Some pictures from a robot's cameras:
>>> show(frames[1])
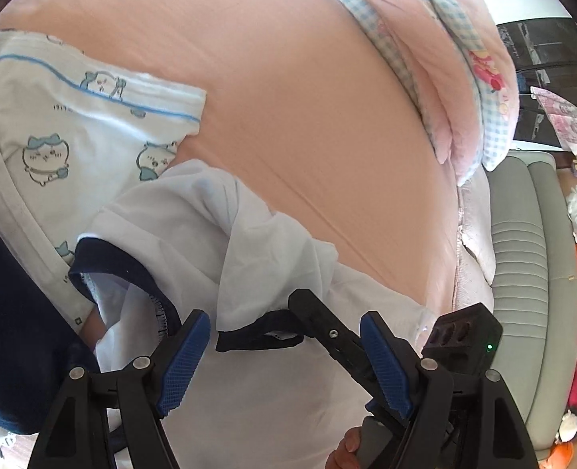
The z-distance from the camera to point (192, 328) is 9.1 centimetres.
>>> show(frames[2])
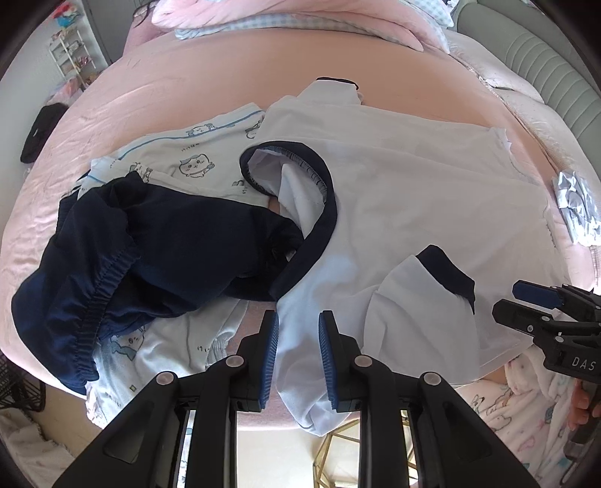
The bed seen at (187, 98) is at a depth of 28.0 centimetres.
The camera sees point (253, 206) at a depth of 17.4 centimetres.
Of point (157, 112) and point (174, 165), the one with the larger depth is point (157, 112).
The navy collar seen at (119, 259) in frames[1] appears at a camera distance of 9.9 centimetres.
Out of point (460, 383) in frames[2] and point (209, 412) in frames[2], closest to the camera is point (209, 412) in frames[2].
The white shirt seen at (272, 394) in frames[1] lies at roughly 17.1 centimetres from the camera.
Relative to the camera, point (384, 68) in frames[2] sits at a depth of 33.2 centimetres.
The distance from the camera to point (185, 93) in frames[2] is 28.6 centimetres.
